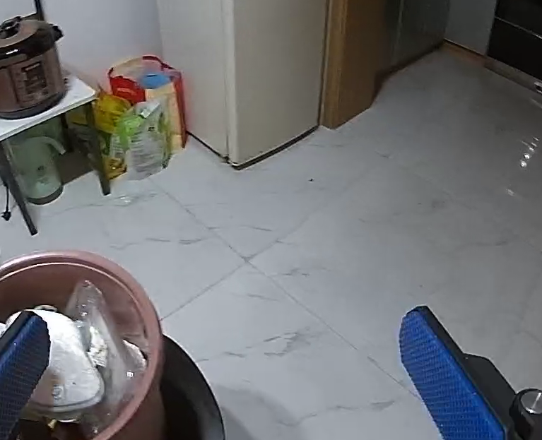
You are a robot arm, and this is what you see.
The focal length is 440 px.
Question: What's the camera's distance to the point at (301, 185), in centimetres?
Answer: 164.3 centimetres

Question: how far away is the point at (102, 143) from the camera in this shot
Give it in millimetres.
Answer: 1534 millimetres

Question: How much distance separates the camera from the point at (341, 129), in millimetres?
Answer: 1923 millimetres

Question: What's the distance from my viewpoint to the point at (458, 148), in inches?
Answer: 73.4 inches

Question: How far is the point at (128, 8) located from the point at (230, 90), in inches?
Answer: 24.8 inches

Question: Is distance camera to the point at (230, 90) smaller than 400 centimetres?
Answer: yes

